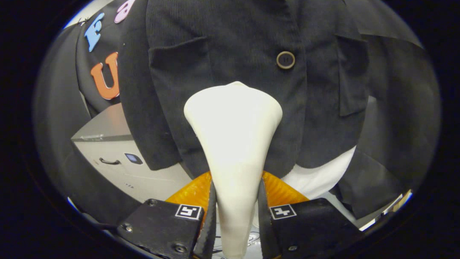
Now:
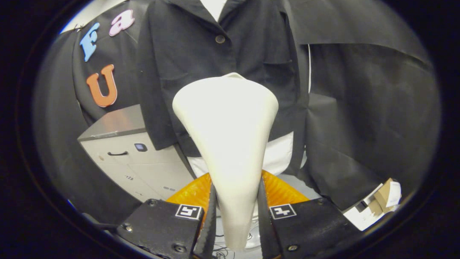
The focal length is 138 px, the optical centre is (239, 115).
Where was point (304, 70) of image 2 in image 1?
hidden
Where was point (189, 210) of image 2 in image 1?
on the gripper
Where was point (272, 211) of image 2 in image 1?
on the gripper
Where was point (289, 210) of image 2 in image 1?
on the gripper
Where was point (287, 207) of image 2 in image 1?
on the gripper
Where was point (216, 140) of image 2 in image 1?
moved
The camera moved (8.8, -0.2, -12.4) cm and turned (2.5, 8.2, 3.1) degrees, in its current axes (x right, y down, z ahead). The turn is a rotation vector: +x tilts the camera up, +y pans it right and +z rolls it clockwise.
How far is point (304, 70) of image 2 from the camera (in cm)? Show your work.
Same point in image 1: hidden, so can't triangulate
Depth ≈ 79.5 cm
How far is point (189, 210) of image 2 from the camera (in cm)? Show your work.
Same point in image 1: it moves with the camera, so can't triangulate
Depth ≈ 6.0 cm
